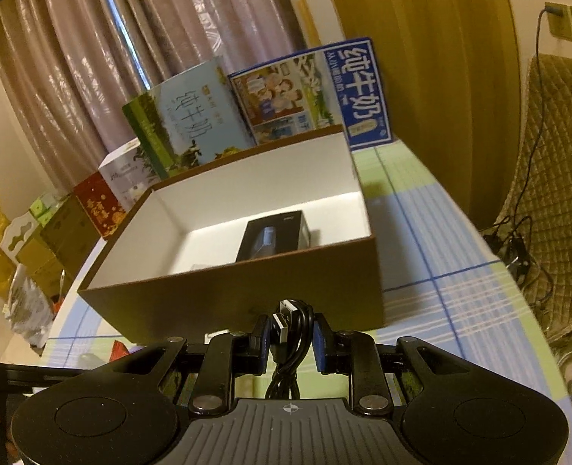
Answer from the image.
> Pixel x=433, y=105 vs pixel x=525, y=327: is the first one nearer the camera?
no
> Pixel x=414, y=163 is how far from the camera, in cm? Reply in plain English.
The camera sees pixel x=414, y=163 at a depth of 46.4 cm.
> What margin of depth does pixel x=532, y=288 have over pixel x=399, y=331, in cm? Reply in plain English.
The range offset of pixel x=532, y=288 beyond pixel x=399, y=331 is 24.1 cm.
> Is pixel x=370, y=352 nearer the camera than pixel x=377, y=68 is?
yes
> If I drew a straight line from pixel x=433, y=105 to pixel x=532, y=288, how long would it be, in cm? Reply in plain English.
Pixel x=433, y=105 and pixel x=532, y=288 are 51.9 cm apart.
